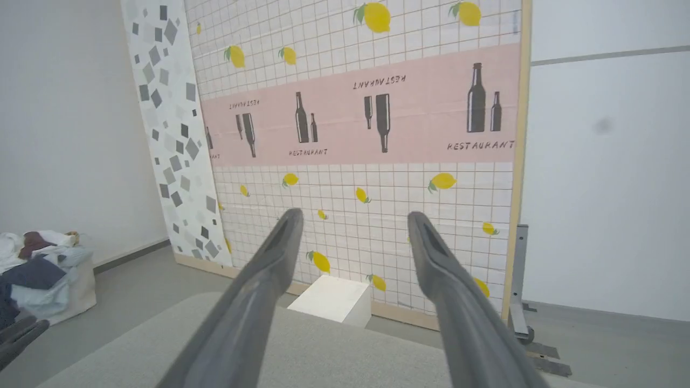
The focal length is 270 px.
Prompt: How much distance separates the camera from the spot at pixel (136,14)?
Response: 51.0 inches.

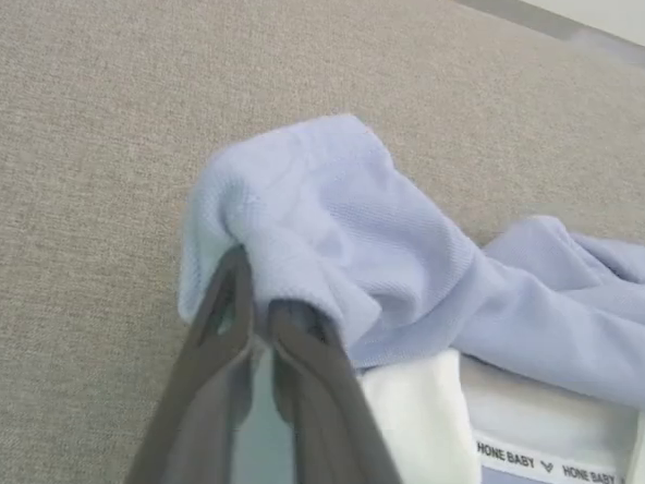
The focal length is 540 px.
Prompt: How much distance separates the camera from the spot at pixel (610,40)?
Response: 50.9 inches.

